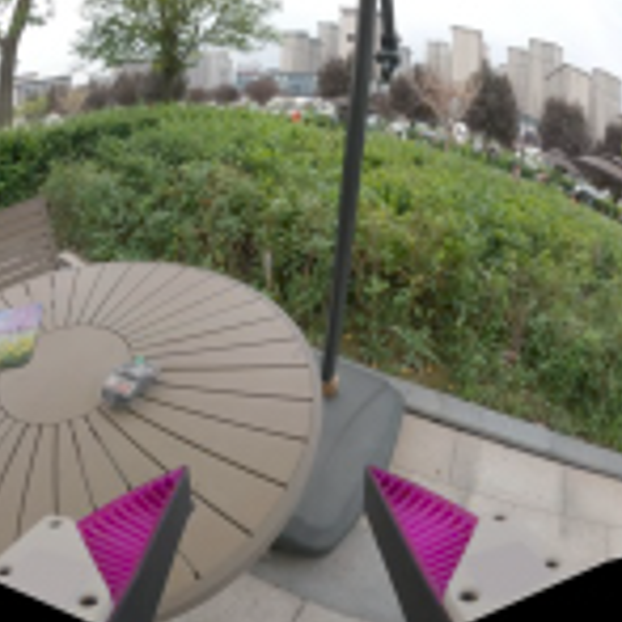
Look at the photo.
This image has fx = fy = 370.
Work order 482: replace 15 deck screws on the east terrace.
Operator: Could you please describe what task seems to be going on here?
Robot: The gripper seems to be approaching an outdoor table, perhaps to pick up one of the items on it.
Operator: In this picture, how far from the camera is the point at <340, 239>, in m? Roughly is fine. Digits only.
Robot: 1.11
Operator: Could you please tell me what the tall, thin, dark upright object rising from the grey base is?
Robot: It looks like the pole of a patio umbrella.
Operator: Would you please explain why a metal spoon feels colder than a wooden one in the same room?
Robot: Metal conducts heat away from your hand faster than wood does, so it feels colder.
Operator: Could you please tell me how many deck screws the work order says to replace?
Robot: 15 deck screws
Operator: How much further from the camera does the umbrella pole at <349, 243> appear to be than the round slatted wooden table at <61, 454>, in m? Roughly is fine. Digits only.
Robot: 0.75
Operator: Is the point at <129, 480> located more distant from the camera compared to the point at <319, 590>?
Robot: no
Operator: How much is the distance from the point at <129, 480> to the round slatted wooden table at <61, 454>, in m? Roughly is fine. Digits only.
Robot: 0.11
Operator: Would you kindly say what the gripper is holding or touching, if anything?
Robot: Nothing, it appears empty.
